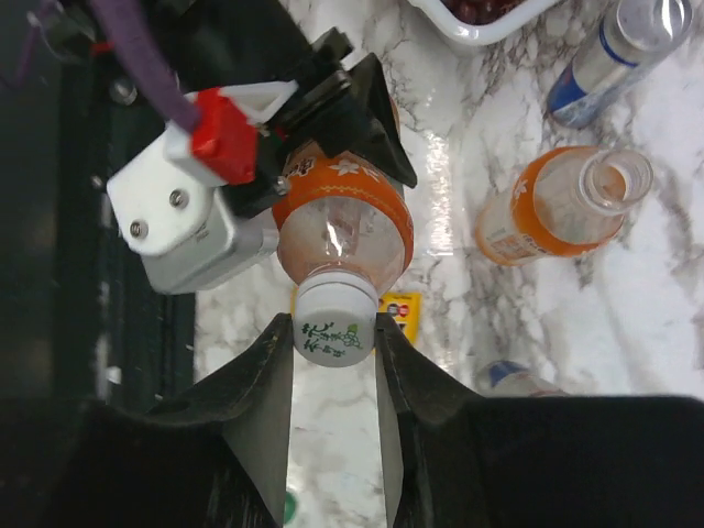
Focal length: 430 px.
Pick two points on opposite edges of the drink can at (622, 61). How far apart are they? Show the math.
Physical span ≈ 4.8 cm
Endpoints: (596, 31), (639, 80)
Span in pixels = √((639 - 596)² + (80 - 31)²) = 65 px
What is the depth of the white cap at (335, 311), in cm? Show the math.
Physical span ≈ 3.2 cm
Endpoints: (329, 365), (340, 271)
Span in pixels = √((340 - 329)² + (365 - 271)²) = 95 px
Distance = focal length · physical span / span in pixels = 430 · 3.2 / 95 = 14.5 cm
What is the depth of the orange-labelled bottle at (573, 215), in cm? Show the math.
Physical span ≈ 6.0 cm
Endpoints: (528, 165), (601, 246)
Span in pixels = √((601 - 528)² + (246 - 165)²) = 109 px
Distance = focal length · physical span / span in pixels = 430 · 6.0 / 109 = 23.7 cm
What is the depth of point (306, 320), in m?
0.134
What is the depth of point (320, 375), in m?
0.425
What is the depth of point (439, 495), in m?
0.048
